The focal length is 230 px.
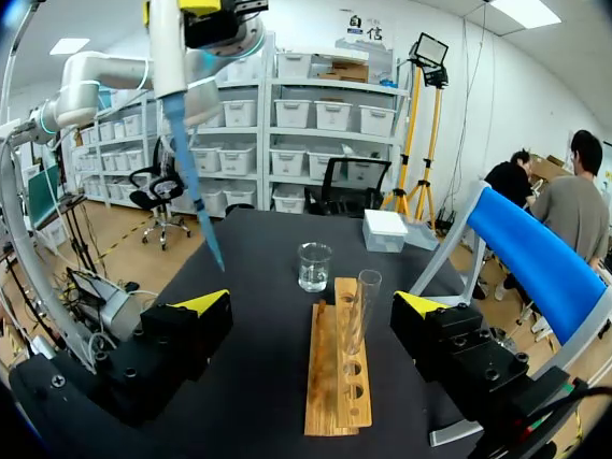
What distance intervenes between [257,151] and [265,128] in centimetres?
20.6

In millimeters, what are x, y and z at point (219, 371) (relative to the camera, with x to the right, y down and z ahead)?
(-132, 218, 279)

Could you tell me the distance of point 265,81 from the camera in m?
1.53

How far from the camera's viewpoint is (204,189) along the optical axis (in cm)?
210.4

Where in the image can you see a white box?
[383, 229]

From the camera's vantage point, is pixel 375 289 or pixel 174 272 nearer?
pixel 375 289

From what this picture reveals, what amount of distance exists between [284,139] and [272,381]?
210.6cm

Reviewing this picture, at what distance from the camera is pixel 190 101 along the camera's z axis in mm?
341

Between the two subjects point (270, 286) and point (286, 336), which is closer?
point (286, 336)

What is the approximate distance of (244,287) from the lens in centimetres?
45.1

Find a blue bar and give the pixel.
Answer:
(534,256)

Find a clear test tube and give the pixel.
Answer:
(364, 307)

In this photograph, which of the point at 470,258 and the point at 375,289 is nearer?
the point at 375,289

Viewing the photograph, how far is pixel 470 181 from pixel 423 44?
173.7 centimetres

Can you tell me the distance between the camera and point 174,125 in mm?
122

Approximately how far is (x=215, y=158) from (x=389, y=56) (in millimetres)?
1990

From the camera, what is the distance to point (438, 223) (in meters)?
2.39

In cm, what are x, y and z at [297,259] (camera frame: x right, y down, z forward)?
(-2.1, 7.3, 55.0)

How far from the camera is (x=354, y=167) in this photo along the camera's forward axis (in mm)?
1377

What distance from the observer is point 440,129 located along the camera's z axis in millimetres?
1927
